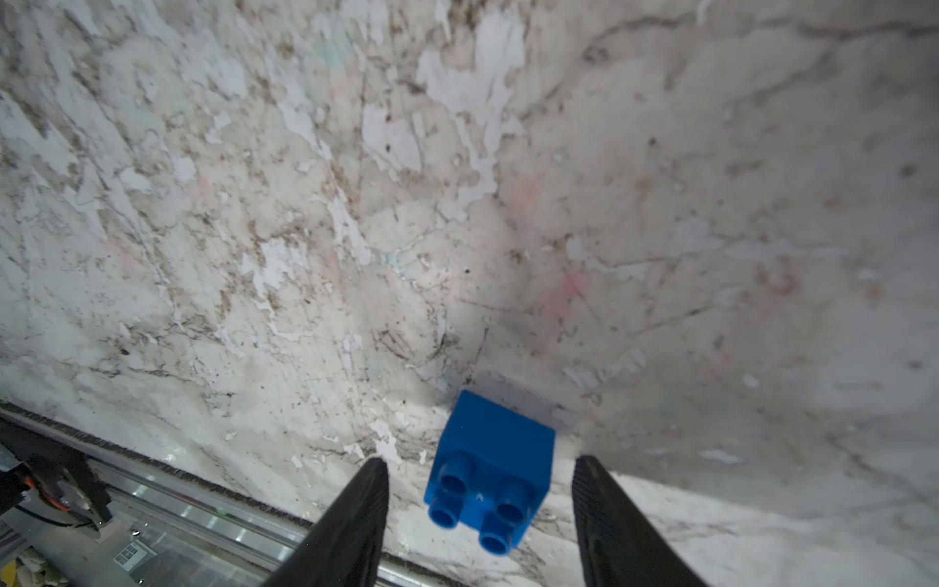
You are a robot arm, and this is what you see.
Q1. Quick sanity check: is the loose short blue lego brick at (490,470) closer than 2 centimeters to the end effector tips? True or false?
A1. true

